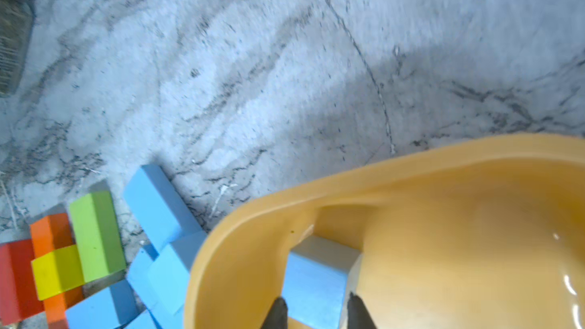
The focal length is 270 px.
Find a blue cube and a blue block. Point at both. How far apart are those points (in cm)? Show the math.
Blue cube: pixel (323, 264), depth ≈ 11.7 cm
Blue block: pixel (159, 209), depth ≈ 18.2 cm
Gap in the image plane ≈ 10.9 cm
Depth gap = 18.2 − 11.7 = 6.5 cm
Distance = √(gap in the image plane² + depth gap²) = √(10.9² + 6.5²) = 12.7 cm
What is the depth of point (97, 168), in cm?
22.8
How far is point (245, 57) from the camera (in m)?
0.174
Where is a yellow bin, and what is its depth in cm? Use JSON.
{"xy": [534, 289], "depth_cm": 11.5}
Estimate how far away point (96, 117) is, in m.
0.229
